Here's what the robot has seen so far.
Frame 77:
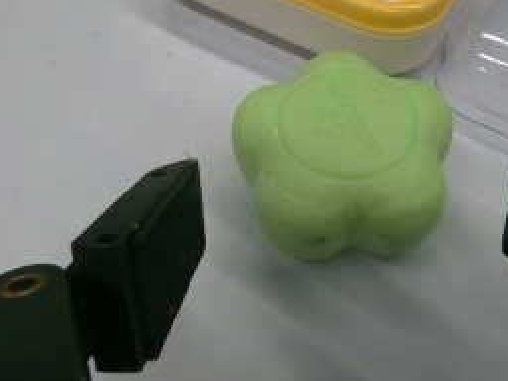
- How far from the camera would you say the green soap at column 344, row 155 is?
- ~11.1 cm
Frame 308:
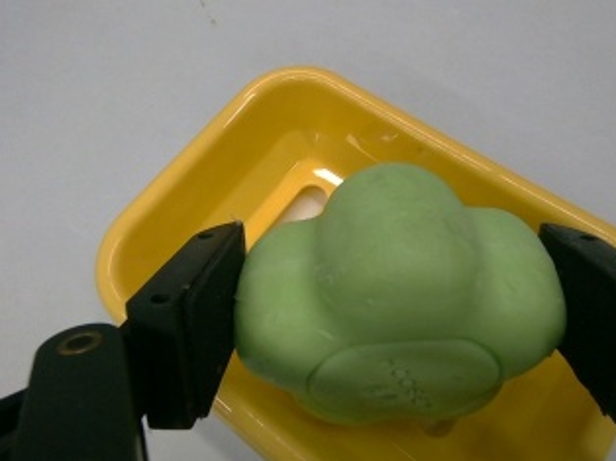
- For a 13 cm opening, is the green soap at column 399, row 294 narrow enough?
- yep
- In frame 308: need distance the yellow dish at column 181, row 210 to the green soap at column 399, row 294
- ~8.8 cm
